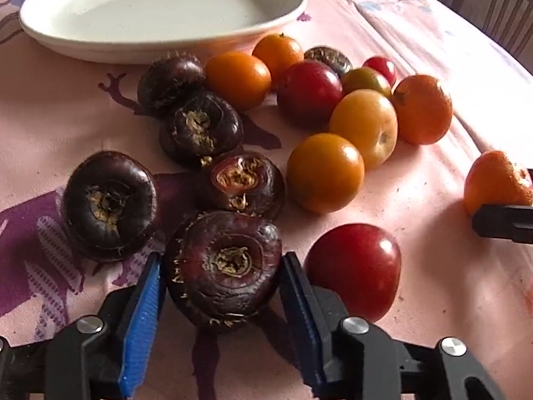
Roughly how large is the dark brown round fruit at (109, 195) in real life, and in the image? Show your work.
True span ~ 4.6 cm
Opposite edges: (109, 150), (109, 261)
Apparent span = 261 - 150 = 111 px
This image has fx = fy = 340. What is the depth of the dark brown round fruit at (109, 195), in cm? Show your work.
Distance = focal length * true span / apparent span = 340 * 4.6 / 111 = 14.1 cm
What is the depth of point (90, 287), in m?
0.131
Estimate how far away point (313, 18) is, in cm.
30.2
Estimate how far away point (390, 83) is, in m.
0.212
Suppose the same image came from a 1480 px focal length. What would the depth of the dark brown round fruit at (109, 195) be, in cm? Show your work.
Distance = focal length * true span / apparent span = 1480 * 4.6 / 111 = 61.3 cm
